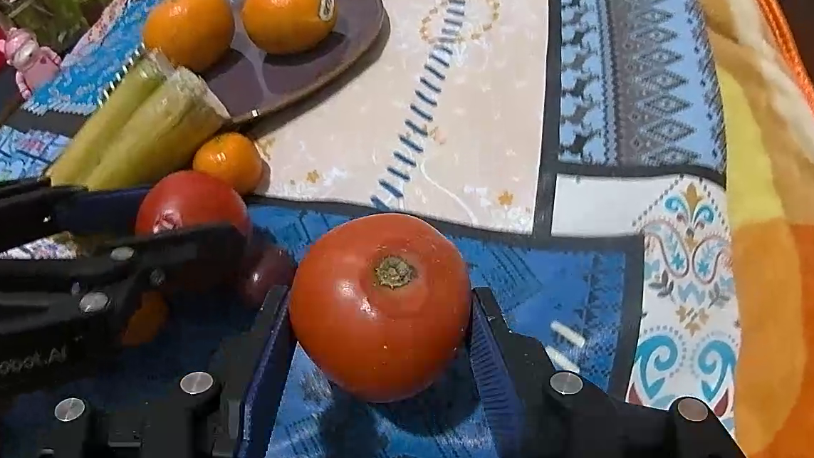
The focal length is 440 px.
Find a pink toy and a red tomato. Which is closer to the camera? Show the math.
Pink toy: at (35, 63), depth: about 80.3 cm
Red tomato: at (379, 294), depth: about 9.7 cm
Depths: 9.7 < 80.3
Closer: red tomato
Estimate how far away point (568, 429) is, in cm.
6.2
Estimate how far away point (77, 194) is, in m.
0.150
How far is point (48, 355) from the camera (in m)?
0.075
